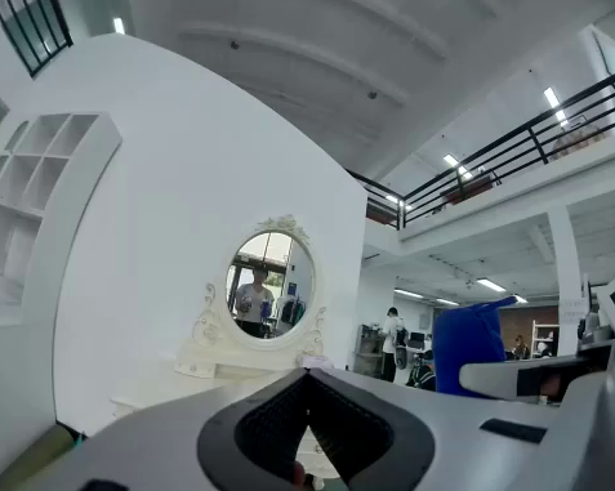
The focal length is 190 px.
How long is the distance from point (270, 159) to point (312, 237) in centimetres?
54.6

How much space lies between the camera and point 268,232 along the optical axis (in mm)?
1028

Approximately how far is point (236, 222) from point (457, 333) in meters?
0.966

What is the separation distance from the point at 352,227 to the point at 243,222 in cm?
66.0

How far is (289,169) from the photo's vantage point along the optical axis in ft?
3.804

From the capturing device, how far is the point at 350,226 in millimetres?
1213

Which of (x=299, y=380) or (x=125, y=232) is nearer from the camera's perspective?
(x=299, y=380)

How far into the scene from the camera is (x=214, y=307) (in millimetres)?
804

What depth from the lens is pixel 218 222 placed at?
36.12 inches

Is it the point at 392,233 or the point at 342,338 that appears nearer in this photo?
the point at 342,338

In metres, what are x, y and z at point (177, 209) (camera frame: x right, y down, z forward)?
(-0.643, -0.195, 0.866)

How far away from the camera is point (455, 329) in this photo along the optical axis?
13.9 centimetres

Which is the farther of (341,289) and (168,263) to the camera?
(341,289)

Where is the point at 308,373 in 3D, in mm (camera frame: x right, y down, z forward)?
(1, 69, 91)

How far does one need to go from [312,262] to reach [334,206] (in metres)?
0.400

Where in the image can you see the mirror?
[267, 284]

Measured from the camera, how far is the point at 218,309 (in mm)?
807

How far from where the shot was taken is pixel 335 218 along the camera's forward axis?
118.3 centimetres
